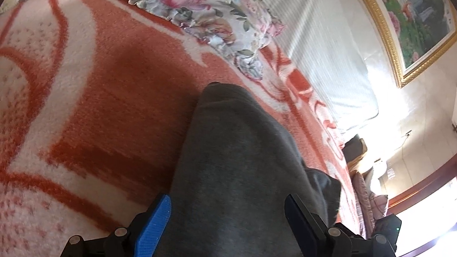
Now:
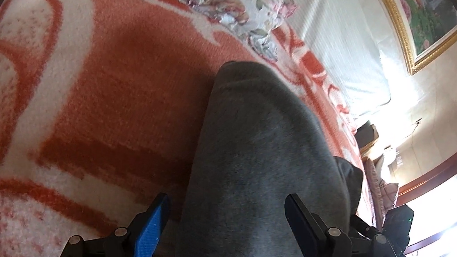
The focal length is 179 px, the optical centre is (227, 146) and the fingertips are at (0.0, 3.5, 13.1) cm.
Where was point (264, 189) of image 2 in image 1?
[232, 192]
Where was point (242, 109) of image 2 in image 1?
[217, 125]
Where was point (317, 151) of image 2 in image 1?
[283, 161]
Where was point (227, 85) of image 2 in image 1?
[207, 105]
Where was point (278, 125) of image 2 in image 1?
[247, 139]
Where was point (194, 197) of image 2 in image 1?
[174, 196]
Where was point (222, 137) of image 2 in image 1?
[199, 148]
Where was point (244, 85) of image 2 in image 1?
[220, 105]
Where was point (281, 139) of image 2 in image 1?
[249, 151]
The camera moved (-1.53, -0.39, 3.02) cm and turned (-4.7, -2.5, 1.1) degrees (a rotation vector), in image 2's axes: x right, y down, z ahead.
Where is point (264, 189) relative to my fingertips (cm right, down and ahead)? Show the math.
In image 1: (232, 192)
Lens distortion: small
Without the rotation = (232, 192) rotated by (4.7, 2.5, -1.1) degrees = (240, 177)
Disparity in x = 240 - 264 = -24 px
Pixels from centre = 240 - 227 = 13 px
Depth = (focal length · move right - pixels from centre · move ahead) / disparity = (179 · (-1.53) - 13 · 3.02) / (-24) = (-273.87 - 39.26) / (-24) = -313.13 / (-24) = 13.0 cm
Right of the camera = (x - centre x) · depth / focal length = (264 - 227) · 13.0 / 179 = 2.7 cm
Down from the camera = (y - centre y) · depth / focal length = (189 - 146) · 13.0 / 179 = 3.1 cm
From the fingertips = (right, down, depth) - fingertips = (2.7, 3.1, 13.0) - (0.0, 3.5, 13.1) = (2.7, -0.4, -0.1) cm
Between the fingers? maybe
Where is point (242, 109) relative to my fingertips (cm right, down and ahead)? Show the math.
In image 1: (217, 125)
Lens distortion: small
Without the rotation = (217, 125) rotated by (4.7, 2.5, -1.1) degrees = (224, 110)
Disparity in x = 224 - 242 = -18 px
Pixels from centre = 224 - 227 = -3 px
Depth = (focal length · move right - pixels from centre · move ahead) / disparity = (179 · (-1.53) - (-3) · 3.02) / (-18) = (-273.87 - (-9.06)) / (-18) = -264.81 / (-18) = 14.7 cm
Right of the camera ≈ 1.3 cm
Down from the camera ≈ -3.2 cm
From the fingertips = (right, down, depth) - fingertips = (1.3, -3.2, 14.7) - (0.0, 3.5, 13.1) = (1.3, -6.7, 1.6) cm
Between the fingers? no
